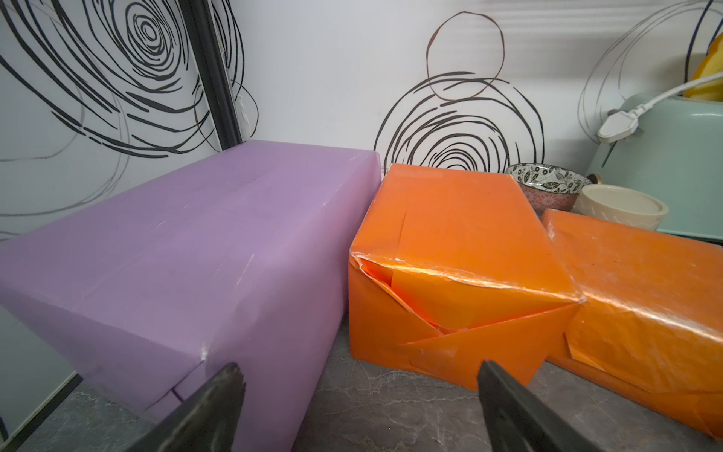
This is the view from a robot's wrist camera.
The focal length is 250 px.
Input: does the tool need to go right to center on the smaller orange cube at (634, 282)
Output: yes
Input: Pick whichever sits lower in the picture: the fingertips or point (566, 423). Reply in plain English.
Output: Point (566, 423) is lower in the picture.
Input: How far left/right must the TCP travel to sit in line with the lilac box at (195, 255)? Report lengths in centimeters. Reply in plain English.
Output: Laterally, the lilac box at (195, 255) lies away from the gripper tips by 8.6 centimeters to the left.
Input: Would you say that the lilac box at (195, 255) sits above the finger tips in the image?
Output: Yes.
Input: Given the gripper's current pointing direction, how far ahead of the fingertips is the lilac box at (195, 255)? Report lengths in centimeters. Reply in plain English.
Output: The along-axis distance from the fingertips to the lilac box at (195, 255) works out to 5.0 centimeters.
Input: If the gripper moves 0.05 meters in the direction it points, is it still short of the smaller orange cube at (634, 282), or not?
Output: yes
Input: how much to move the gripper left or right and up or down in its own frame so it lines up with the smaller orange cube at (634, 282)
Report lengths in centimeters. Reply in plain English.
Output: Aligning the claw with the smaller orange cube at (634, 282) in the gripper's frame takes 20.7 centimeters to the right and 3.1 centimeters down.
